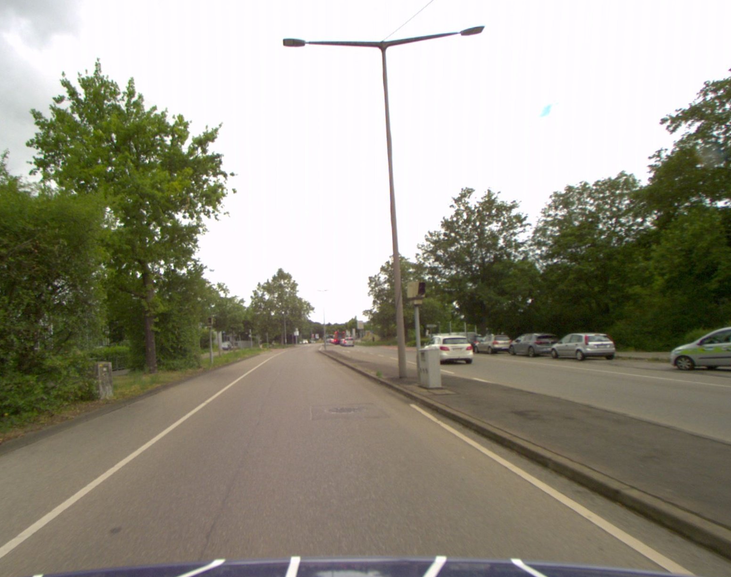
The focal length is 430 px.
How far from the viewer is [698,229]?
29506mm

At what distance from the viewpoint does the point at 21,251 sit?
6393 mm

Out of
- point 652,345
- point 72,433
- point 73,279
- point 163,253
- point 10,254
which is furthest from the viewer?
point 652,345

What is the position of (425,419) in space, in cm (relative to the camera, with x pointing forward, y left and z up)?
(882, -115, -270)

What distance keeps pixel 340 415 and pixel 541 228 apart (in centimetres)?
3897

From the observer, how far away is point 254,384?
49.6 ft

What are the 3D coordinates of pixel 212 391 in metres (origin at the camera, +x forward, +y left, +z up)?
(13.18, 5.05, -3.38)

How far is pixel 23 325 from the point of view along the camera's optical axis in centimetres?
716

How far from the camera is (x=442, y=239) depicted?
4616 cm

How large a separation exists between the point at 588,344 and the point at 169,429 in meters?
22.7

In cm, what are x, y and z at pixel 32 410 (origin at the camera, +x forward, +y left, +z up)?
(677, 609, -220)

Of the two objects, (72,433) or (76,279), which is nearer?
(72,433)

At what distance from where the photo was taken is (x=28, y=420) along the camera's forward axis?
7210 mm

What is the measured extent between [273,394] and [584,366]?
55.3 ft

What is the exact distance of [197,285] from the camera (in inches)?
773

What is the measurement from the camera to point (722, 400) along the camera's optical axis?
451 inches

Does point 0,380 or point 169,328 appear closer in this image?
point 0,380

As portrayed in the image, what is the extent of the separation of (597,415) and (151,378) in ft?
48.9

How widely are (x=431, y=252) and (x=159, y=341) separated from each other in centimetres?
3029

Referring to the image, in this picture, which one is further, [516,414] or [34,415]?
[516,414]

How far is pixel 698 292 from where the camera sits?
35318mm

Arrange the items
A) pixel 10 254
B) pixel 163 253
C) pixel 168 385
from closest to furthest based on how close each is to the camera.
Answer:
pixel 10 254 < pixel 168 385 < pixel 163 253

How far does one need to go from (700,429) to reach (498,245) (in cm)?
3480
